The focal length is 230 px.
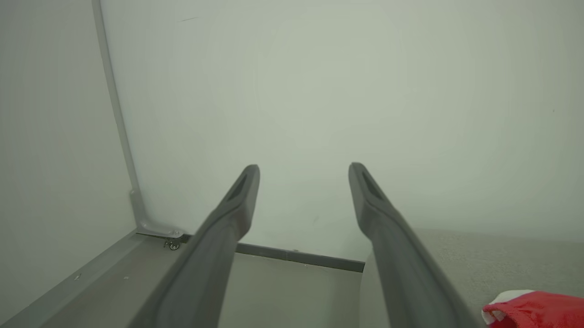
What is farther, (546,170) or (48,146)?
(48,146)

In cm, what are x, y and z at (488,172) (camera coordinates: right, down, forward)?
(56.7, -2.5, 63.8)

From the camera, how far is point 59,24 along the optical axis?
66.9 cm

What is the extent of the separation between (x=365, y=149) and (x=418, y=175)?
0.593 ft

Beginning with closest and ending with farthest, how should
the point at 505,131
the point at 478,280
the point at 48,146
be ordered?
the point at 478,280 < the point at 505,131 < the point at 48,146

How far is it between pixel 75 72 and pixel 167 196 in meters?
0.537

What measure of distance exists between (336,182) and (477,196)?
423mm

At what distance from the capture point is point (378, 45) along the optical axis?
0.592 metres

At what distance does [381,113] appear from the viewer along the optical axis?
0.654 meters

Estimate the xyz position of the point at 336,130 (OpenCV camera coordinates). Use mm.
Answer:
(138, -161, 704)

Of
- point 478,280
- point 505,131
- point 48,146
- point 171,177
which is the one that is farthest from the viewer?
point 171,177

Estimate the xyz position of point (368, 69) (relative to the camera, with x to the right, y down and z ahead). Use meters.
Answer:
(0.209, -0.309, 0.619)

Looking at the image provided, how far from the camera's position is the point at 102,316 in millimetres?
703

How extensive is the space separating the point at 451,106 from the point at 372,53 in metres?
0.256

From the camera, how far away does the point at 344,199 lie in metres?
0.786

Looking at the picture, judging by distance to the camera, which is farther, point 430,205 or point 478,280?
point 430,205

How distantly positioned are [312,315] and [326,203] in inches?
14.56

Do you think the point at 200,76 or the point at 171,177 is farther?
the point at 171,177

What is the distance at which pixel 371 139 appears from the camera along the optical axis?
0.687m

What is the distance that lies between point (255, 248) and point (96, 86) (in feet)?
2.855

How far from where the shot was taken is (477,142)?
0.615 m

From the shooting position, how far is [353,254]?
0.865 meters

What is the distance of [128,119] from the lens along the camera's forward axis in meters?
0.892
